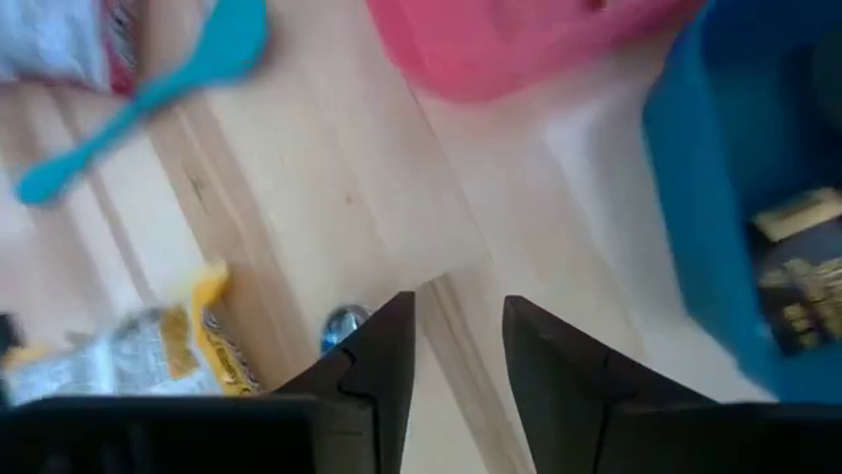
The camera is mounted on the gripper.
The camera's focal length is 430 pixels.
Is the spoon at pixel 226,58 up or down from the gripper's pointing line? Up.
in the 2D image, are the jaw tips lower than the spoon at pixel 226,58 Yes.
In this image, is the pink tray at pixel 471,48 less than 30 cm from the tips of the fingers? Yes.
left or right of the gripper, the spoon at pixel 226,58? Left.
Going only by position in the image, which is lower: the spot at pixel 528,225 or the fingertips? The fingertips.
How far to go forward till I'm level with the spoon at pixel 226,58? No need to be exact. 12 cm.
